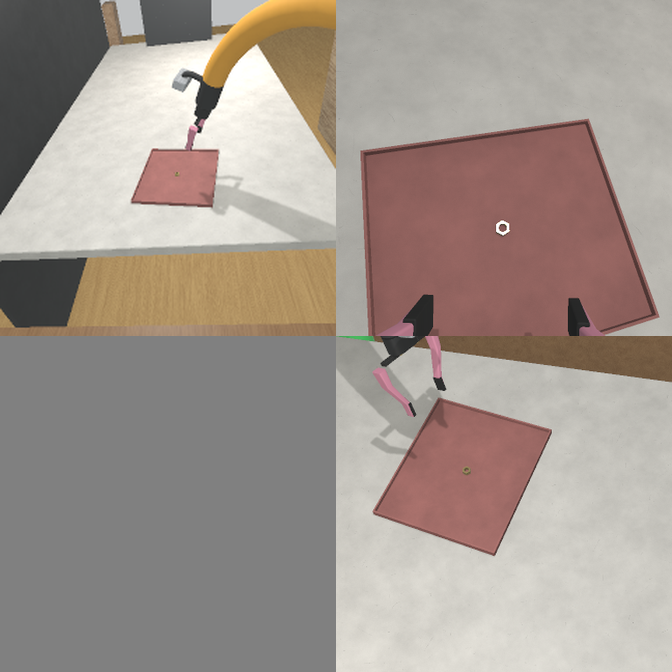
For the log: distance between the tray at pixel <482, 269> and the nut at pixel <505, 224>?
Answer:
About 4.7 centimeters.
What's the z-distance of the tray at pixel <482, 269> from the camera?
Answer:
About 27.3 centimeters.
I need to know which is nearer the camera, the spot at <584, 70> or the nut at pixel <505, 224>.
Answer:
The nut at pixel <505, 224>.
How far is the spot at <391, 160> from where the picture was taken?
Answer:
About 30.7 centimeters.
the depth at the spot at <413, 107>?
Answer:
About 33.6 centimeters.
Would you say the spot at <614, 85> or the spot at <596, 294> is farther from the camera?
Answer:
The spot at <614, 85>.
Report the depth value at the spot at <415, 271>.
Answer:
About 26.9 centimeters.
